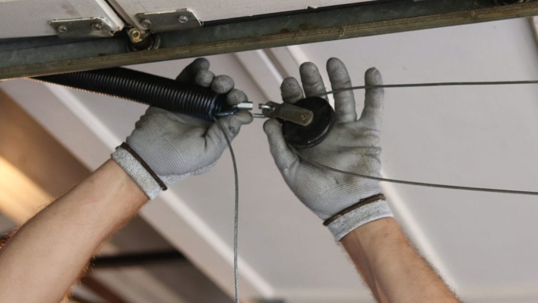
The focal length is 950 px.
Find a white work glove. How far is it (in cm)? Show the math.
Location: (336, 151)
Edge pixels: (328, 61), (344, 234)
Span in the image = √((344 − 328)² + (234 − 61)²) = 174 px
True span ≈ 23.1 cm
Depth = focal length × true span / span in the image = 950 × 23.1 / 174 = 126.1 cm
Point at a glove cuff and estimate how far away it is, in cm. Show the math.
Location: (358, 218)
Edge pixels: (329, 230), (388, 205)
Span in the image = √((388 − 329)² + (230 − 205)²) = 64 px
True span ≈ 8.4 cm
Depth = focal length × true span / span in the image = 950 × 8.4 / 64 = 124.7 cm
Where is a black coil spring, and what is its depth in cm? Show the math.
Location: (145, 90)
Edge pixels: (35, 77), (224, 104)
Span in the image = √((224 − 35)² + (104 − 77)²) = 191 px
True span ≈ 24.2 cm
Depth = focal length × true span / span in the image = 950 × 24.2 / 191 = 120.4 cm
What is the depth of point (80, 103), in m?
1.67
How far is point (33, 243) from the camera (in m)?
1.29
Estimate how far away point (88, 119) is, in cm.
170.0
